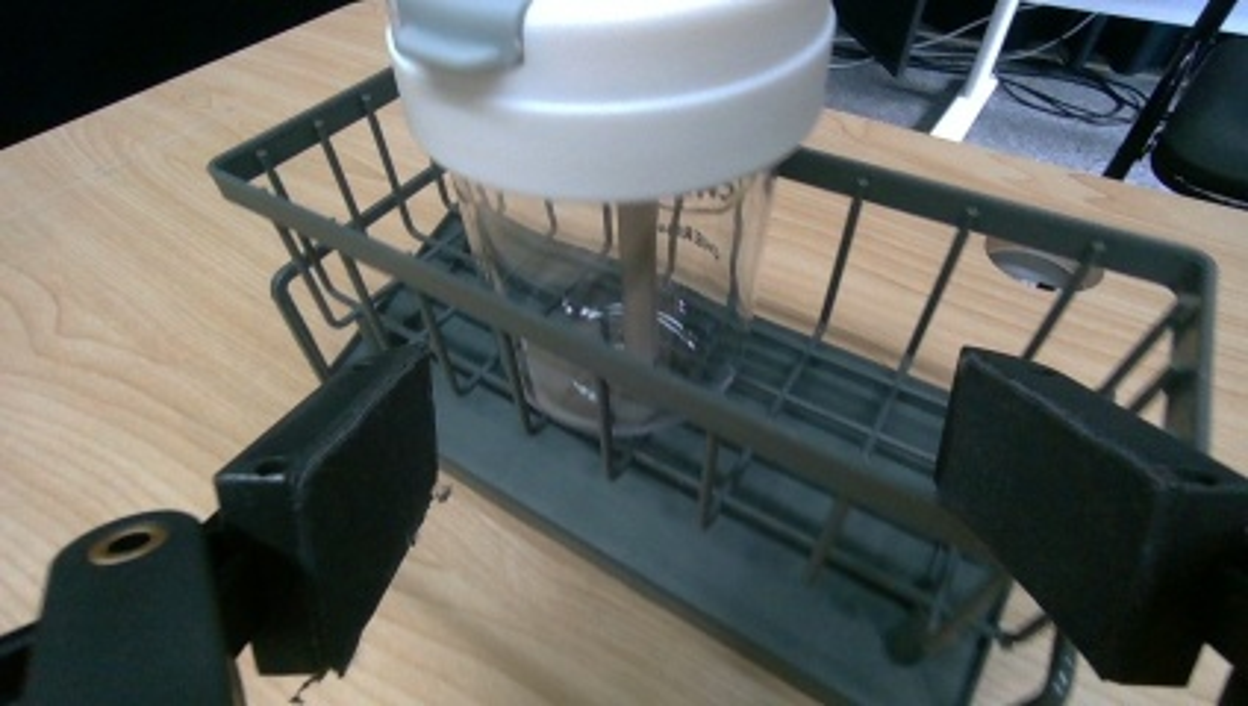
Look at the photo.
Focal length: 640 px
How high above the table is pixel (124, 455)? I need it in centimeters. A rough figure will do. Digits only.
0
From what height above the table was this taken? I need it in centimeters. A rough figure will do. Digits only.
19
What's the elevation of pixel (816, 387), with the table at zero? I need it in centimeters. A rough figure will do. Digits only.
3
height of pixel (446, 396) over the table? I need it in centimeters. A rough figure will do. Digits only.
2
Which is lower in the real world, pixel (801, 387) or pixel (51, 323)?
pixel (51, 323)
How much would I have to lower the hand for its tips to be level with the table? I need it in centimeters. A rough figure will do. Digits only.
11
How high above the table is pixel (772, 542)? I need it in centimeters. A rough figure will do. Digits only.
2
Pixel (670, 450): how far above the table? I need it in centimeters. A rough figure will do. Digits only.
2
